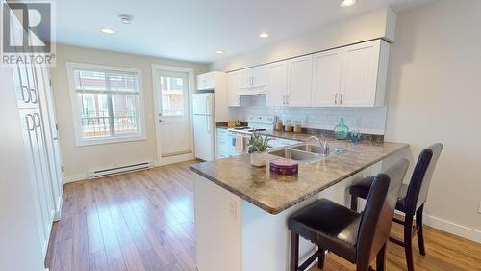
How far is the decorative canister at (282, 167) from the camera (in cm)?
140.7
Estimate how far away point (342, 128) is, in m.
2.89
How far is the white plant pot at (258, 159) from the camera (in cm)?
154.2
